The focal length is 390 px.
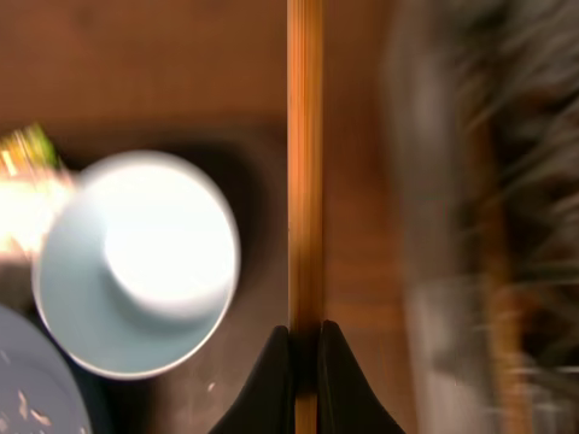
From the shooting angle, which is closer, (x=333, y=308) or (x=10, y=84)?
(x=333, y=308)

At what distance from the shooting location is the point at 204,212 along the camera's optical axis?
24.9cm

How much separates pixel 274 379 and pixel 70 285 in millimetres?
217

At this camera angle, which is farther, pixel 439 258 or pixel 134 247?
pixel 134 247

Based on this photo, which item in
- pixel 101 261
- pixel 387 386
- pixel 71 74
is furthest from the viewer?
pixel 71 74

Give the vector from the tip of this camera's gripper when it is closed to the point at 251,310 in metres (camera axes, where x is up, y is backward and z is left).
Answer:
(-0.025, -0.156, 0.026)

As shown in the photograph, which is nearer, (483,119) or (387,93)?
(483,119)

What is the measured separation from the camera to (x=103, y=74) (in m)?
0.305

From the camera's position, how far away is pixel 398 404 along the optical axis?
0.231 meters

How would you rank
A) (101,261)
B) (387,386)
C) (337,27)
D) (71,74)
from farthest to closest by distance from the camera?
(71,74)
(337,27)
(101,261)
(387,386)

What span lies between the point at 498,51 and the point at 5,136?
14.25 inches

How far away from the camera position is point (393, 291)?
243 millimetres

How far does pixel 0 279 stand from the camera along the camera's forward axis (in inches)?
10.76

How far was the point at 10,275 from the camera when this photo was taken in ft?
0.897

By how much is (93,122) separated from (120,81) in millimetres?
38

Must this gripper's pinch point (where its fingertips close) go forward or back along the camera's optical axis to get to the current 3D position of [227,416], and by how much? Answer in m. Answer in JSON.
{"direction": "back", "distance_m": 0.038}

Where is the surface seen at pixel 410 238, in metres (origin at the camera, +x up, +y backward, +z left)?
(-0.013, -0.247, -0.077)

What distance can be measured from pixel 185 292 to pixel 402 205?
0.152 m

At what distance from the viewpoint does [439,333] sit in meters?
0.234

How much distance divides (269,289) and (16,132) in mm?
234

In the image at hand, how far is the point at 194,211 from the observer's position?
253mm

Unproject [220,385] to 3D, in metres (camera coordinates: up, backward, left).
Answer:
(-0.105, -0.246, 0.043)

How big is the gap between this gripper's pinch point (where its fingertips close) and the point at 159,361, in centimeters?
14.7

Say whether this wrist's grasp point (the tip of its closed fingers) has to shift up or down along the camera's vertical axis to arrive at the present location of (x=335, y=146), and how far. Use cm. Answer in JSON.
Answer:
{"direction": "up", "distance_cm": 8.2}

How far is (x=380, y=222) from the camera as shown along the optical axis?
0.827 ft

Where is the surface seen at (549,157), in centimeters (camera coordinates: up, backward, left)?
(3.7, -23.5, -16.0)

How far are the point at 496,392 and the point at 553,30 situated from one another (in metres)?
0.223
